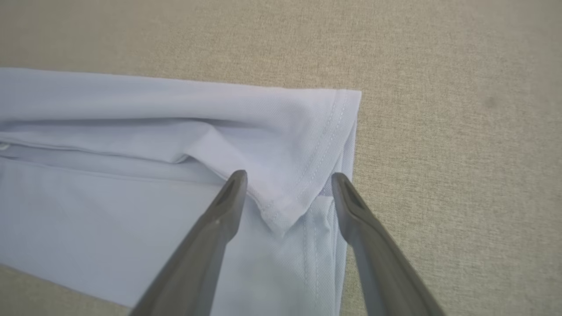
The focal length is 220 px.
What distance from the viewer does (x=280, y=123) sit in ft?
0.486

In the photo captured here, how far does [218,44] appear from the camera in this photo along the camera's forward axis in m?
0.206

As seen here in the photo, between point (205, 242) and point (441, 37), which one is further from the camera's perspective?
point (441, 37)

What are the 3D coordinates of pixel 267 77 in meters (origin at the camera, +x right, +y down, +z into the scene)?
(-0.011, -0.069, 0.187)

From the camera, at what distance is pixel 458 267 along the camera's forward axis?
0.430ft

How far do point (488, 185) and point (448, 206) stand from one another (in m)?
0.033

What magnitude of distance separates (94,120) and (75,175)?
0.151 feet

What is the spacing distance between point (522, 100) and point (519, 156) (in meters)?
0.052

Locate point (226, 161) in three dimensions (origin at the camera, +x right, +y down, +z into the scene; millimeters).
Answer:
(-36, 3, 145)

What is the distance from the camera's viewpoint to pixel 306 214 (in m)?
0.136

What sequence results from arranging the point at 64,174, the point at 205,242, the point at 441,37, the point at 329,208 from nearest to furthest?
1. the point at 205,242
2. the point at 329,208
3. the point at 64,174
4. the point at 441,37

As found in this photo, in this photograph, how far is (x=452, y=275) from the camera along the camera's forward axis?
130mm

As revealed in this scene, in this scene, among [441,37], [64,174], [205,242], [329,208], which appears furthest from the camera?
[441,37]

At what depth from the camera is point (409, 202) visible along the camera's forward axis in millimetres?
144

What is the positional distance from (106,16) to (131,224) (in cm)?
24.6

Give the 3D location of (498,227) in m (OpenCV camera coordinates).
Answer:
(0.140, 0.046, 0.135)

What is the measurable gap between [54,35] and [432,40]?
40.8cm

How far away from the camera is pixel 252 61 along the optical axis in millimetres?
195

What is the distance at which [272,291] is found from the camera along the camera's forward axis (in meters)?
0.131

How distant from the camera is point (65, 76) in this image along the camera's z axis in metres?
0.194

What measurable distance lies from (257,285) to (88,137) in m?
0.174

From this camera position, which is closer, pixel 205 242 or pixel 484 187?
pixel 205 242
